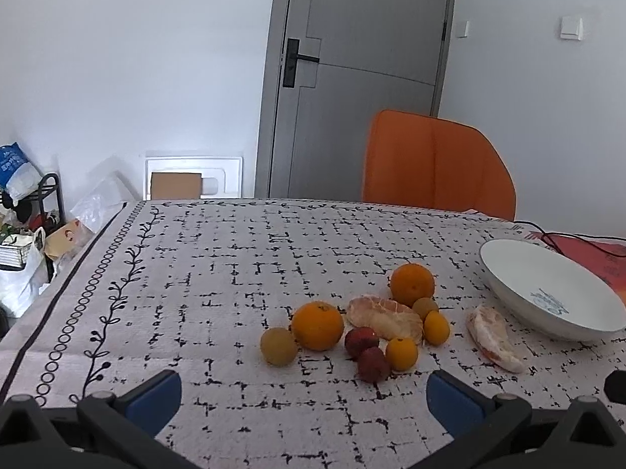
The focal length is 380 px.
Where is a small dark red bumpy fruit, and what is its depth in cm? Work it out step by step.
Location: (372, 365)
Edges: (357, 373), (386, 359)
Span in pixels = √((386 - 357)² + (373 - 359)²) = 32 px
Physical span ≈ 2.2 cm
Distance from the camera = focal length · physical span / span in pixels = 380 · 2.2 / 32 = 26.1 cm
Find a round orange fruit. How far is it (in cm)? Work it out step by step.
Location: (316, 324)
Edges: (306, 303), (329, 348)
Span in pixels = √((329 - 306)² + (348 - 303)²) = 51 px
Physical span ≈ 3.8 cm
Distance from the camera = focal length · physical span / span in pixels = 380 · 3.8 / 51 = 28.3 cm
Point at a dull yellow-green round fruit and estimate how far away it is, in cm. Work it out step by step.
Location: (277, 344)
Edges: (269, 328), (287, 364)
Span in pixels = √((287 - 269)² + (364 - 328)²) = 40 px
Physical span ≈ 2.9 cm
Distance from the camera = focal length · physical span / span in pixels = 380 · 2.9 / 40 = 27.6 cm
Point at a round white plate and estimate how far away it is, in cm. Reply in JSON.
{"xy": [548, 290], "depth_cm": 41.2}
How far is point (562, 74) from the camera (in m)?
0.899
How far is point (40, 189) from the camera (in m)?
1.391
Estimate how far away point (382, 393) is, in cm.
25.3
